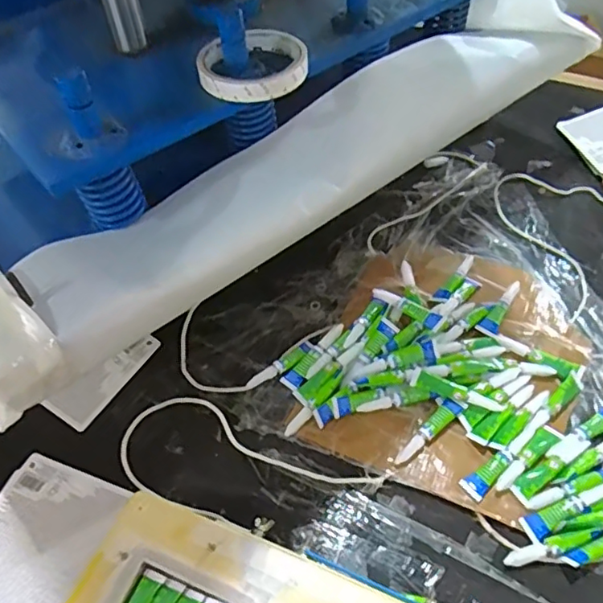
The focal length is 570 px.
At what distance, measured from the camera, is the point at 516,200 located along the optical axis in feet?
2.296

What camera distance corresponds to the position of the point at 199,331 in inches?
23.70

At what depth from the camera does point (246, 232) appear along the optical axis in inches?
18.58

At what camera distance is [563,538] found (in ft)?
1.460

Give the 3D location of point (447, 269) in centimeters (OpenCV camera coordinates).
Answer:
(16.1, -3.5, 63.4)

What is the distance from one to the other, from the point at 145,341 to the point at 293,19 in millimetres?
346

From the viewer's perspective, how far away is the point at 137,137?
440mm

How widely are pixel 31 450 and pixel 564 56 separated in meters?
0.681

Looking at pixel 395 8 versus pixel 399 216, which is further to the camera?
pixel 399 216

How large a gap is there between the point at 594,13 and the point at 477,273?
229.3 centimetres

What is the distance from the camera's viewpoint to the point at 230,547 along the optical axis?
0.430 m

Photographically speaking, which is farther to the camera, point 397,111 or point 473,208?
point 473,208

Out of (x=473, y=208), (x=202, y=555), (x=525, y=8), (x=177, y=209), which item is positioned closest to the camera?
(x=202, y=555)

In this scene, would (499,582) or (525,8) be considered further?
(525,8)

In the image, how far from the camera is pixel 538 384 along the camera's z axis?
0.530m

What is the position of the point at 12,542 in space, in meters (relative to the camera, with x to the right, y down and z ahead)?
(-0.235, 0.196, 0.467)

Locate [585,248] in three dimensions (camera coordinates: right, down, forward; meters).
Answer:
(0.320, -0.060, 0.648)

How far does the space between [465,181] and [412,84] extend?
9.29 inches

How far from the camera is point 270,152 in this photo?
500 mm

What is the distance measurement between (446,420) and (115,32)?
1.463 ft

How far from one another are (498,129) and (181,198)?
50.5 cm

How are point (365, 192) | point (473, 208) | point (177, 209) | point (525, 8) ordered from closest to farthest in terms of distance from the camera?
point (177, 209), point (365, 192), point (525, 8), point (473, 208)

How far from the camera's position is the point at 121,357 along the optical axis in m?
0.582
